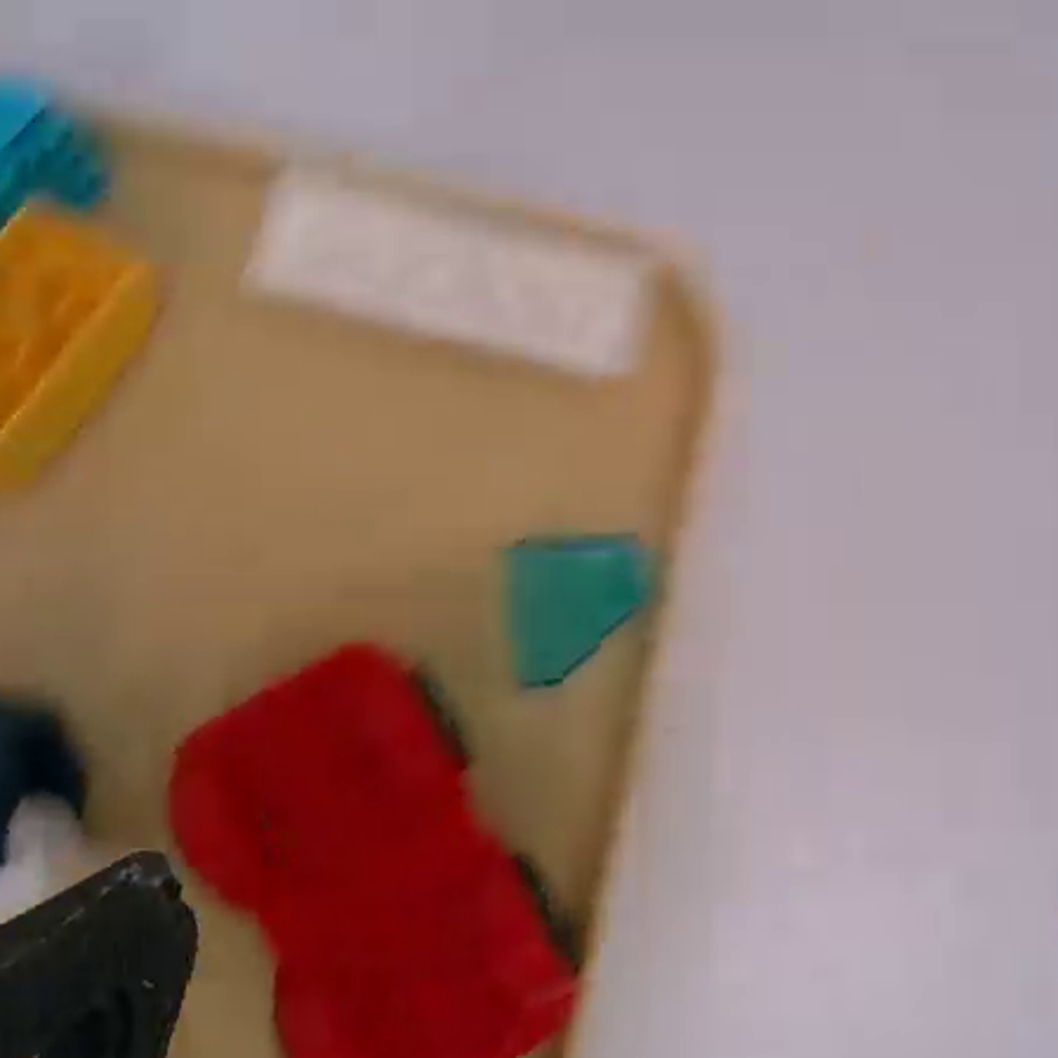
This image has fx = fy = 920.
Between the white block seen at x=453, y=269 and the red block vehicle, the object deeper in the scene is the white block.
The breadth of the white block seen at x=453, y=269 is about 3.1 cm.
Relative to the camera, the yellow studded block seen at x=12, y=352 sits at a depth of 20.9 cm.
The longest measurement of the white block seen at x=453, y=269 is around 10.0 cm.
